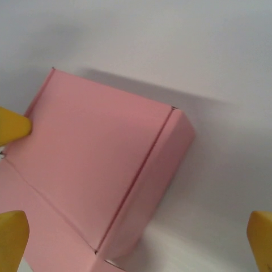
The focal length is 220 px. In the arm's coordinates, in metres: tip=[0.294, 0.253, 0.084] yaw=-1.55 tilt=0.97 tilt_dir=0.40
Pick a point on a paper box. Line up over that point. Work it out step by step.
Paper box: at (97, 153)
Going straight down, the gripper lands at: (189, 224)
Offset right in the picture ≈ -0.046 m
Offset up in the picture ≈ 0.046 m
Picture right, in the arm's axes = (cos(yaw), sin(yaw)) = (cos(-1.55), sin(-1.55)) = (0.021, -1.000)
Picture up, in the arm's axes = (-sin(yaw), cos(yaw)) = (1.000, 0.021)
Move = offset right × picture right + offset up × picture up = -0.046 × (0.021, -1.000) + 0.046 × (1.000, 0.021) = (0.045, 0.047) m
Target = tip + move = (0.294, 0.253) + (0.045, 0.047) = (0.339, 0.300) m
Length of the move = √(0.045² + 0.047²) = 0.065 m
Already lined up (within 0.02 m)? 0.065 ≥ 0.02, so no
